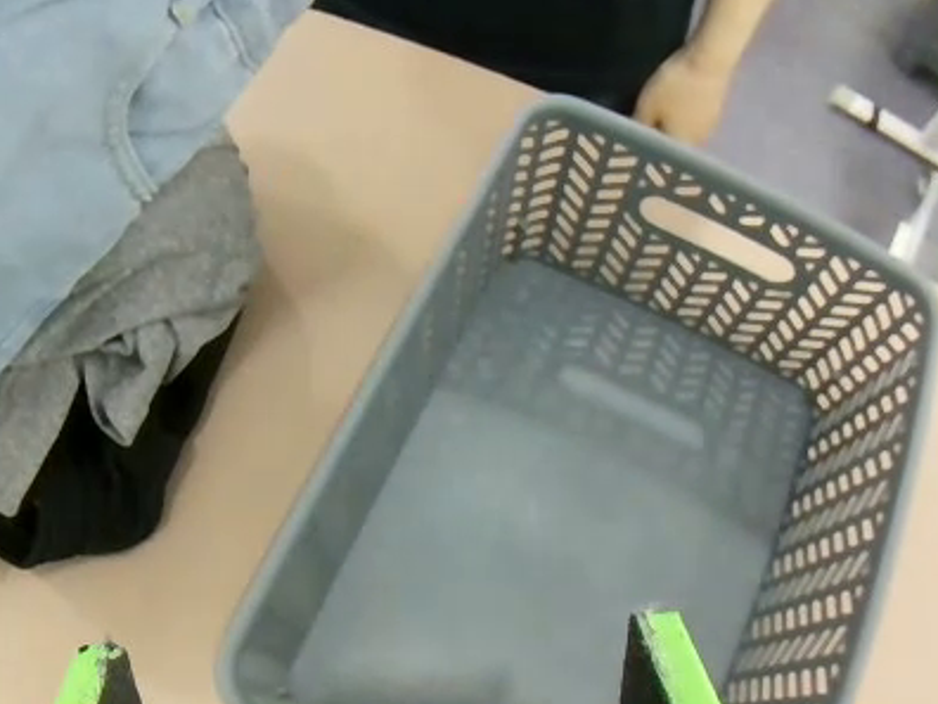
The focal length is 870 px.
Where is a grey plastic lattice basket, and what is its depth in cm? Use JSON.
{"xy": [614, 418], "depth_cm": 45.0}
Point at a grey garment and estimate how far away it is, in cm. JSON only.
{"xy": [166, 290], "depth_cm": 36.6}
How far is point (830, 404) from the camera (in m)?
0.43
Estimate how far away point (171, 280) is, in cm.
36.8
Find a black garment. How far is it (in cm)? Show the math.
Location: (98, 491)
Opposite edges: (74, 405), (160, 512)
Apparent size = √((160 - 74)² + (512 - 405)²) = 137 px
True size ≈ 6.7 cm
Distance = focal length × true size / apparent size = 870 × 6.7 / 137 = 42.5 cm
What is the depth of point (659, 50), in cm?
61.6
